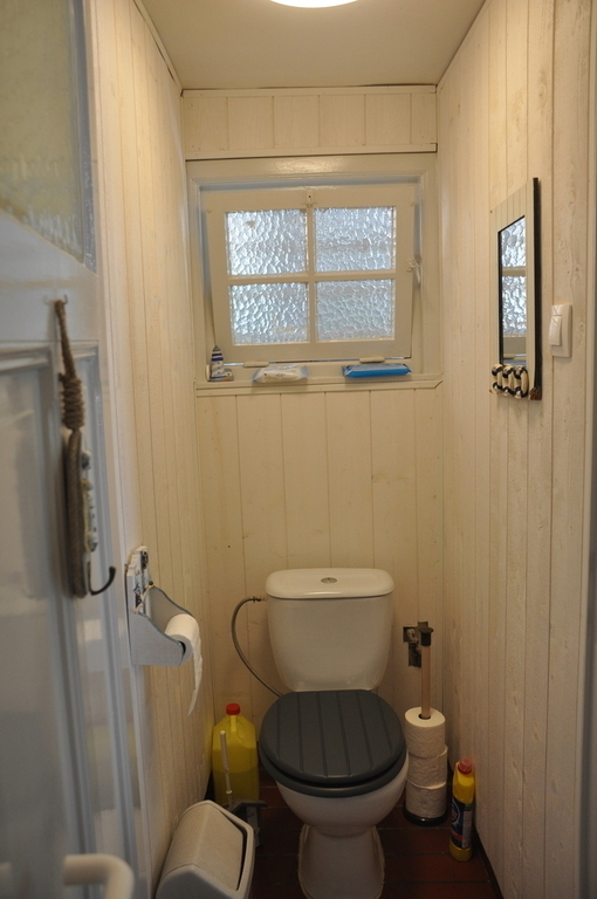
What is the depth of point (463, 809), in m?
2.05
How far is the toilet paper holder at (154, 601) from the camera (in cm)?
143.1
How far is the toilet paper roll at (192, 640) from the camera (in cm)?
145.6
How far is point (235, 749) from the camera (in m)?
2.34
